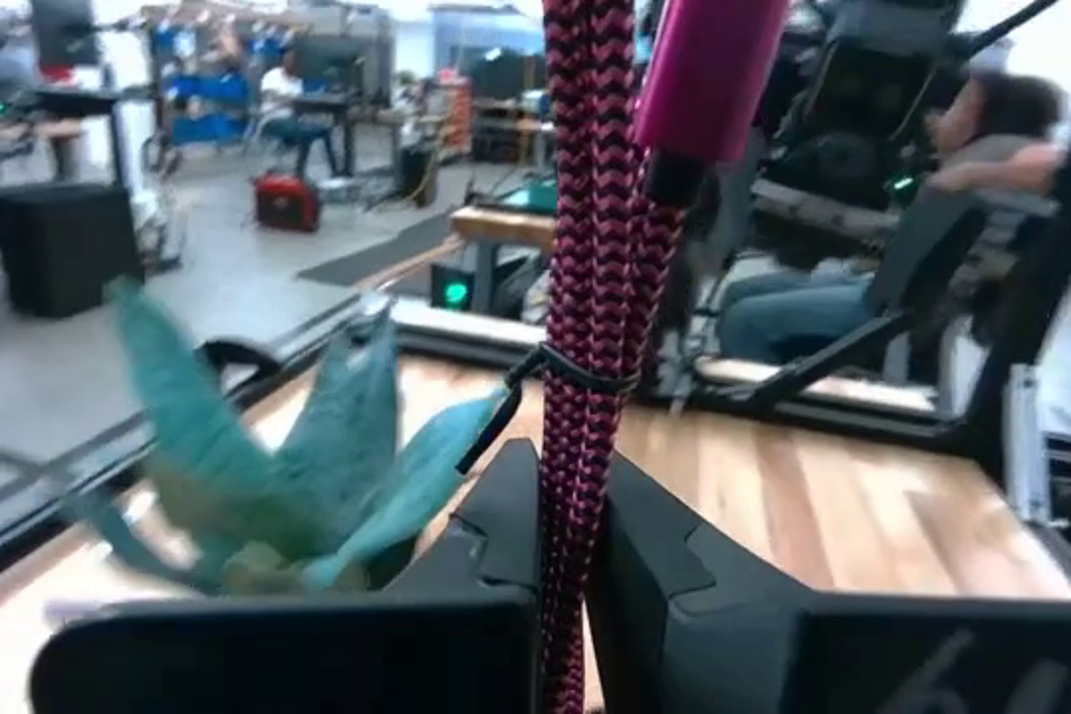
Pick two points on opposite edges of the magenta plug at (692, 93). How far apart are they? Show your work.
Actual size ≈ 1.1 cm
Opposite edges: (648, 81), (755, 110)
Size in pixels = √((755 - 648)² + (110 - 81)²) = 111 px
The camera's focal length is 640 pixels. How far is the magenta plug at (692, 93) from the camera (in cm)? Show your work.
Depth = focal length × actual size / size in pixels = 640 × 1.1 / 111 = 6.3 cm
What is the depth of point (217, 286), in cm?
345.9
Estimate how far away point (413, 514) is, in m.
0.238
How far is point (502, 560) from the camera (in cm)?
6.6
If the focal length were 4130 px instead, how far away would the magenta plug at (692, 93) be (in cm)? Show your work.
Depth = focal length × actual size / size in pixels = 4130 × 1.1 / 111 = 40.9 cm
